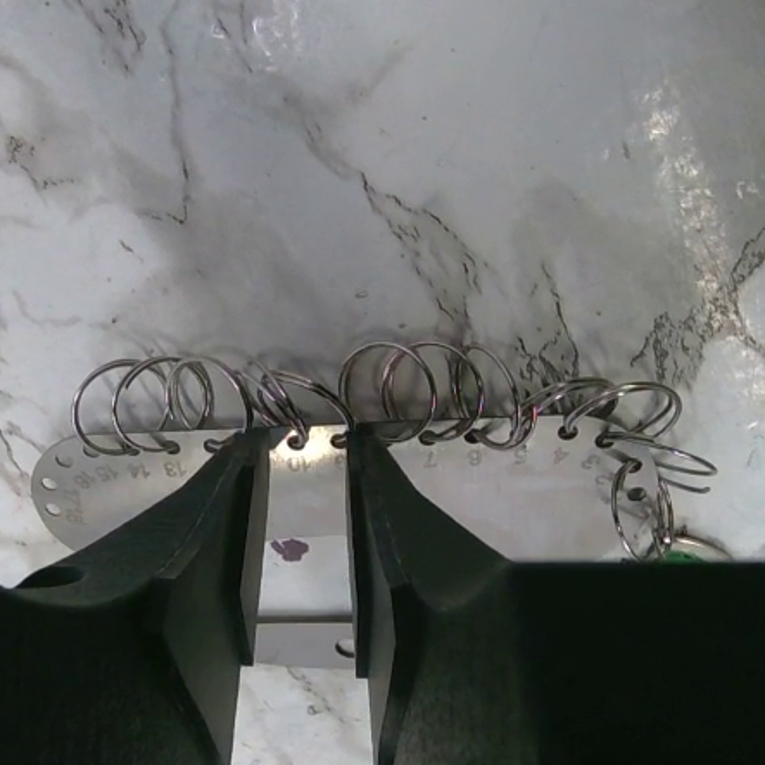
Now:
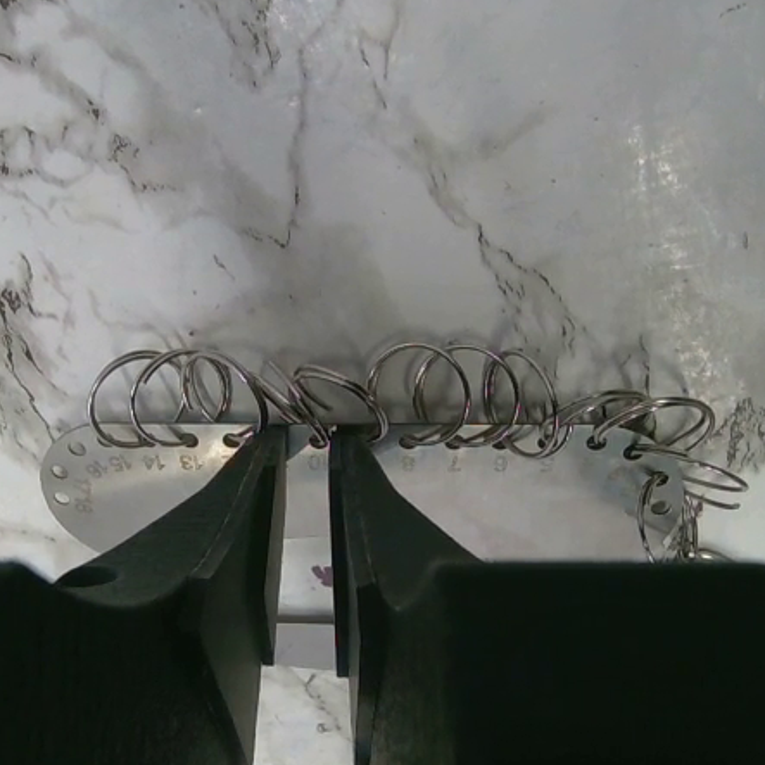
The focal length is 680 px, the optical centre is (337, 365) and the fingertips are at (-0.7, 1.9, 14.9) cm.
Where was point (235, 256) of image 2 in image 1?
[140, 238]
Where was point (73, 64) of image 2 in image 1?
out of view
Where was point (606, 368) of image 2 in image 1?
[516, 301]
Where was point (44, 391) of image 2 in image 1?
out of view
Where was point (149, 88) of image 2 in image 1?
[32, 87]
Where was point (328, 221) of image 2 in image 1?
[219, 191]
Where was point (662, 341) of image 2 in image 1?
[564, 265]
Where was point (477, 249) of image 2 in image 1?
[365, 197]
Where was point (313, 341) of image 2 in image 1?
[228, 311]
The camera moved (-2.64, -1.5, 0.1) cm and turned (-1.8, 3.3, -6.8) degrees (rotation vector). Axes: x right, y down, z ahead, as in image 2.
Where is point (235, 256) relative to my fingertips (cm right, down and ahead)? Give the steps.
In image 1: (140, 238)
Lens distortion: small
With the camera's turn undone = (140, 238) rotated by (1.8, -3.3, 6.8) degrees = (114, 188)
Disparity in x = 114 - 235 = -121 px
Pixels from centre = 114 - 337 = -223 px
Depth = (focal length * move right - pixels from centre * move ahead) / disparity = (680 * (-2.64) - (-223) * 0.1) / (-121) = (-1795.2 - (-22.3)) / (-121) = -1772.9 / (-121) = 14.7 cm
Right of the camera = (x - centre x) * depth / focal length = (235 - 337) * 14.7 / 680 = -2.2 cm
Down from the camera = (y - centre y) * depth / focal length = (256 - 365) * 14.7 / 680 = -2.4 cm
From the fingertips = (right, down, depth) - fingertips = (-2.2, -2.4, 14.7) - (-0.7, 1.9, 14.9) = (-1.5, -4.3, -0.2) cm
Would the fingertips close on that exact spot? no
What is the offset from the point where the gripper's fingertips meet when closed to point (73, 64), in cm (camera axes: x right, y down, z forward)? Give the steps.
In image 1: out of view, so can't triangulate
Depth ~ 13.2 cm
Right of the camera = (x - centre x) * depth / focal length = (73 - 337) * 13.2 / 680 = -5.1 cm
Down from the camera = (y - centre y) * depth / focal length = (64 - 365) * 13.2 / 680 = -5.8 cm
From the fingertips = (right, down, depth) - fingertips = (-5.1, -5.8, 13.2) - (-0.7, 1.9, 14.9) = (-4.4, -7.7, -1.7) cm
Would the fingertips close on that exact spot? no
